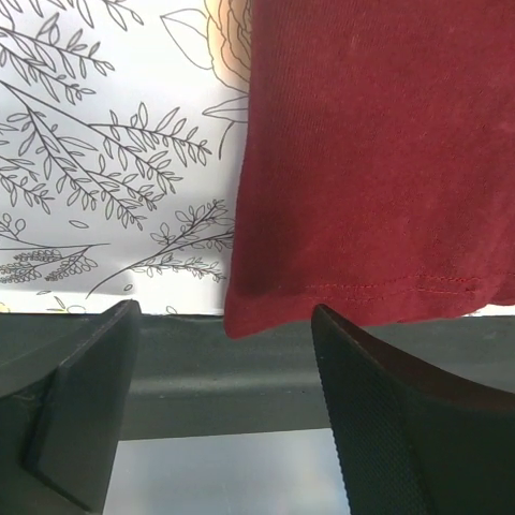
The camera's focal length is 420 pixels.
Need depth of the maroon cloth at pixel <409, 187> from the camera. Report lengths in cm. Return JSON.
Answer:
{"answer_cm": 13.1}
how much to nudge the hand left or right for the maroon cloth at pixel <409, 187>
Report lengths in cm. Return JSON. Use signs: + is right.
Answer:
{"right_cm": 5.9}
